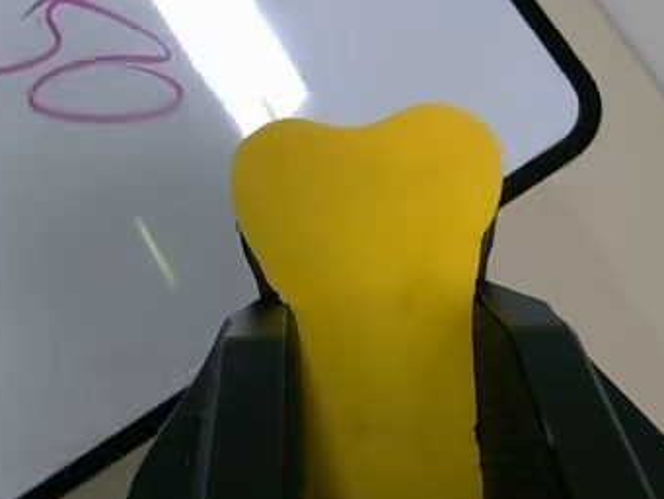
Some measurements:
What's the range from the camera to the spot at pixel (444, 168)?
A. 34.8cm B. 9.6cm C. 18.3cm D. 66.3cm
B. 9.6cm

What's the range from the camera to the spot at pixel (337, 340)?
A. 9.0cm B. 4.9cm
A. 9.0cm

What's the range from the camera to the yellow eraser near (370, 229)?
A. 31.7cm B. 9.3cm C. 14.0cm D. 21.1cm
B. 9.3cm

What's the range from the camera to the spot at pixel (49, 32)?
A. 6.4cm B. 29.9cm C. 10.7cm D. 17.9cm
D. 17.9cm

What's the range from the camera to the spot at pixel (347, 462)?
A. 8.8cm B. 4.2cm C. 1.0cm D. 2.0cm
A. 8.8cm

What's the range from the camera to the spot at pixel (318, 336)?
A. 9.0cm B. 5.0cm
A. 9.0cm

